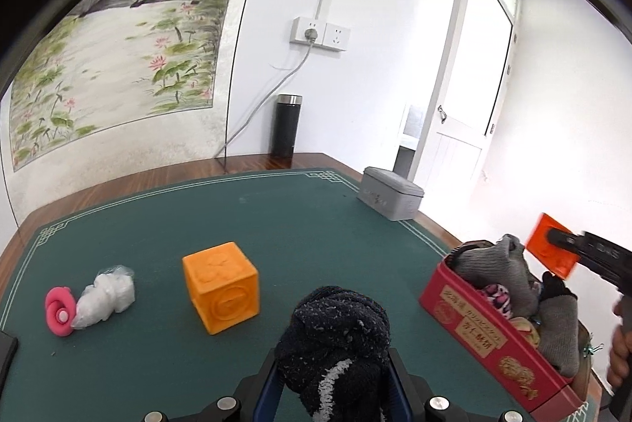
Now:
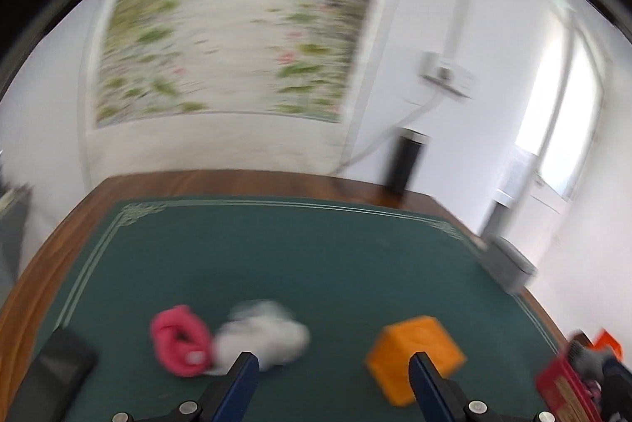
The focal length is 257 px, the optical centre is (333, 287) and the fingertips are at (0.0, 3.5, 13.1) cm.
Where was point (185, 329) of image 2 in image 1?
[60, 299]
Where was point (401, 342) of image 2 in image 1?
[189, 268]
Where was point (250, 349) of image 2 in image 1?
[93, 301]
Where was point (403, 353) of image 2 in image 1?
[191, 277]
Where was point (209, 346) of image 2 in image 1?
[74, 308]
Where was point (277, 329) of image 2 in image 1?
[113, 281]
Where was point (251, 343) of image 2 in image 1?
[94, 296]
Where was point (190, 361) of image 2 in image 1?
[60, 321]
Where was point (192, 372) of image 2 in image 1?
[64, 329]
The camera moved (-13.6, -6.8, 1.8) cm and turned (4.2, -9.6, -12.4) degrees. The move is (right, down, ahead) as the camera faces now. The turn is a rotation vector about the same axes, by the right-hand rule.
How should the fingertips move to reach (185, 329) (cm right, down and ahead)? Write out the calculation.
In image 1: (60, 299)
Lens distortion: too large to triangulate
Depth ≈ 18.1 cm
Right of the camera ≈ -11.9 cm
Down from the camera ≈ 3.4 cm
Offset = (right, down, depth) - fingertips = (-11.9, 3.4, 18.1) - (0.0, 3.5, 13.1) = (-11.9, -0.1, 5.0) cm
If I closed now, would that point be between the fingertips? no
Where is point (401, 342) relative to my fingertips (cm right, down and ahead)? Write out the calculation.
In image 1: (189, 268)
Lens distortion: too large to triangulate
Depth ≈ 19.6 cm
Right of the camera ≈ 5.4 cm
Down from the camera ≈ 4.4 cm
Offset = (right, down, depth) - fingertips = (5.4, 4.4, 19.6) - (0.0, 3.5, 13.1) = (5.4, 0.9, 6.5) cm
If I closed now, would that point be between the fingertips? no
